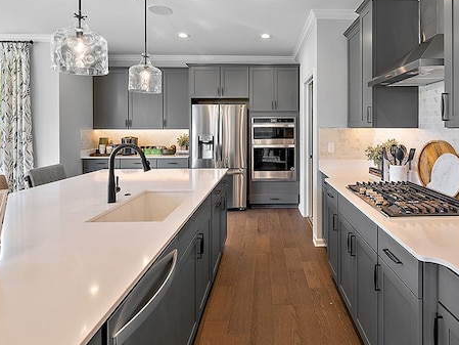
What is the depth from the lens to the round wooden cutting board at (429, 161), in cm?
241.4
